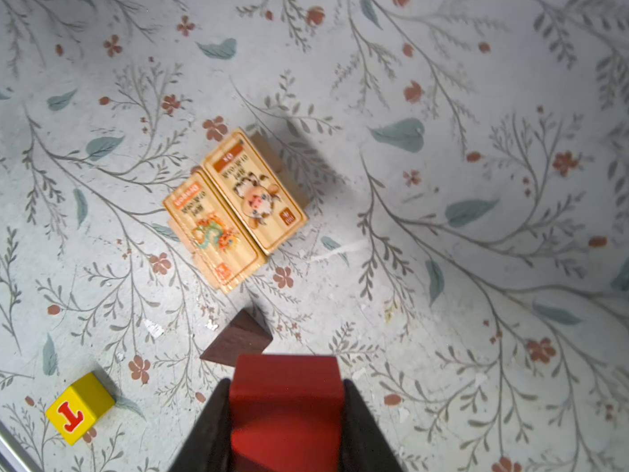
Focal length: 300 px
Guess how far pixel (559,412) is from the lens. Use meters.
0.201

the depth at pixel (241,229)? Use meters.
0.157

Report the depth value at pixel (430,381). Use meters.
0.203

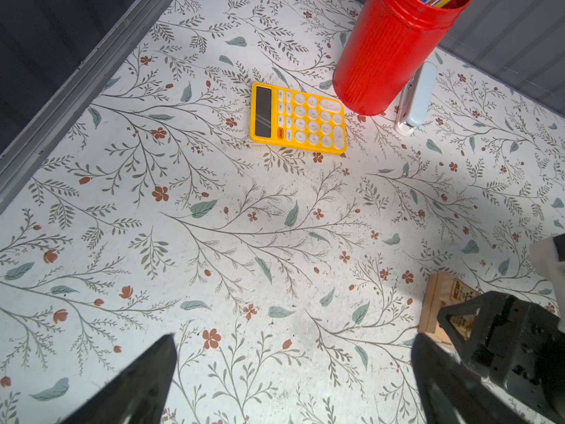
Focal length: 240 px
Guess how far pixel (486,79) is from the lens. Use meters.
0.452

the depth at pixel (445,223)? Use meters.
0.350

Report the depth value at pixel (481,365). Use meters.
0.188

